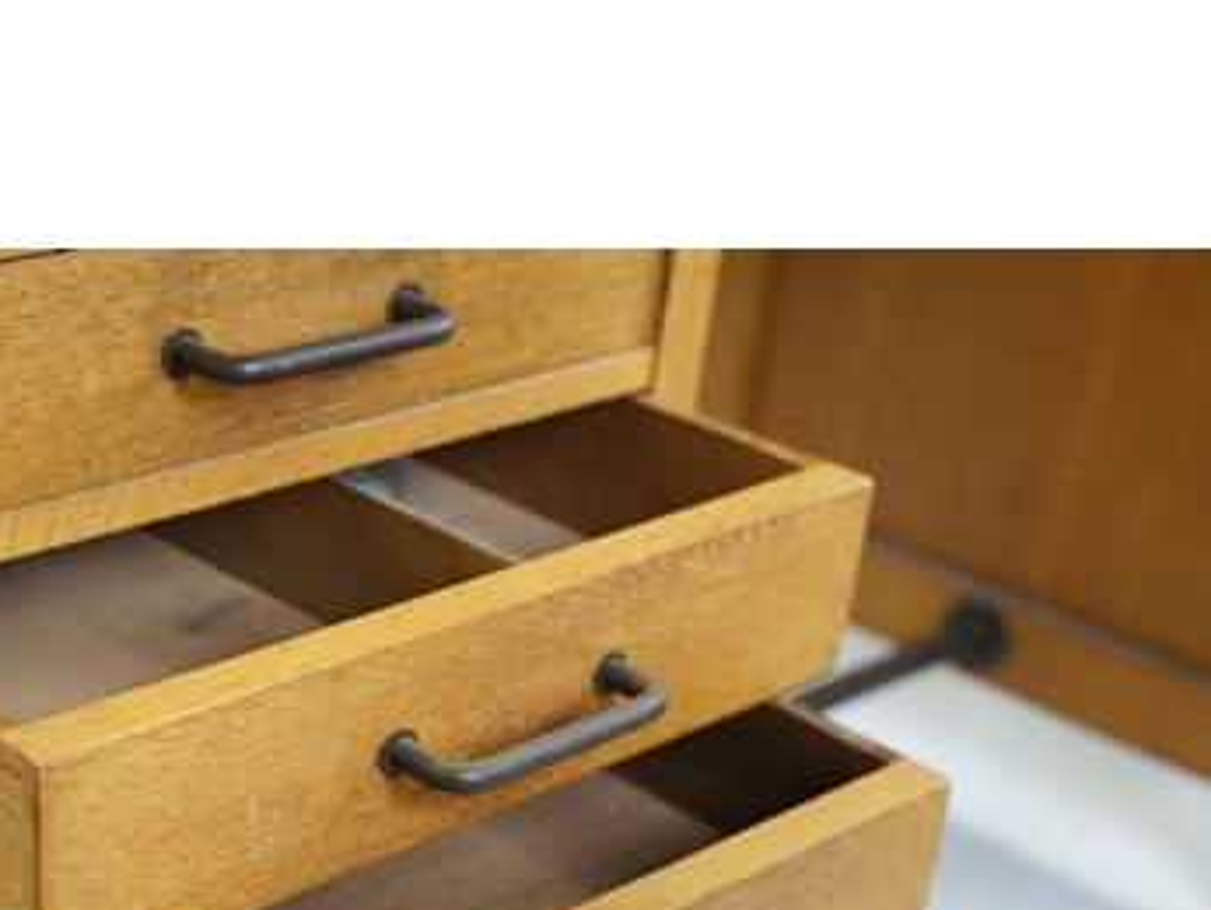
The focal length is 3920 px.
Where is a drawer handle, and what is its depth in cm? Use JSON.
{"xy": [316, 355], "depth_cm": 143.5}
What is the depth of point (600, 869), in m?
1.599
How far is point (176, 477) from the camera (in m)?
1.437
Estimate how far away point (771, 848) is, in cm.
149.3
